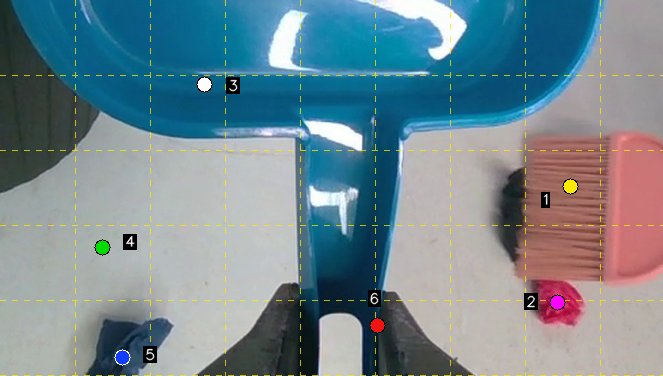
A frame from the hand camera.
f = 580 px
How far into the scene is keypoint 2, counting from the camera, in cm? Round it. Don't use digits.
Forty-one centimetres.

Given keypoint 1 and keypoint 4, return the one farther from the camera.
Keypoint 1.

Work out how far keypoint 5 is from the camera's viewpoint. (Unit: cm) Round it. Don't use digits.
Twenty-nine centimetres.

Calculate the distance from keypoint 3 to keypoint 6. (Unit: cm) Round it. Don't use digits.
Six centimetres.

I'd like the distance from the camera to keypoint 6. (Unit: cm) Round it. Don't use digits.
Twelve centimetres.

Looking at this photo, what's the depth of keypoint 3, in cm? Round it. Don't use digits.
Thirteen centimetres.

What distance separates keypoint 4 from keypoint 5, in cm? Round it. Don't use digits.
Seven centimetres.

